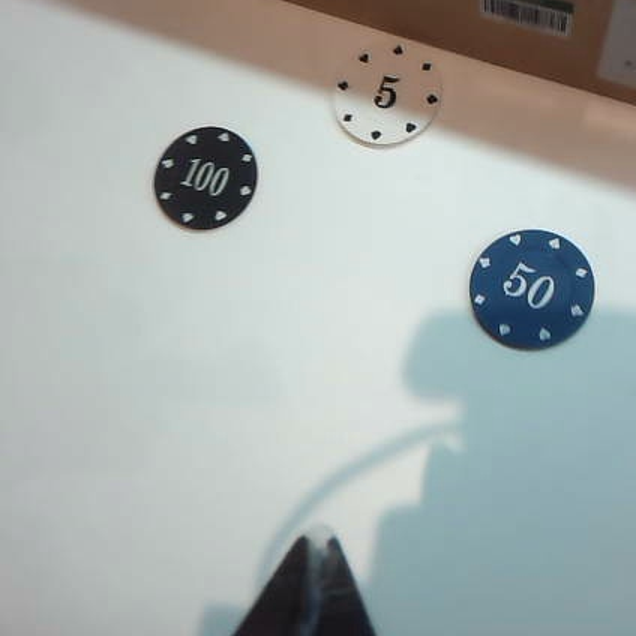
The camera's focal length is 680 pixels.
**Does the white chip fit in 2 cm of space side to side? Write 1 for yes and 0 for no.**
0

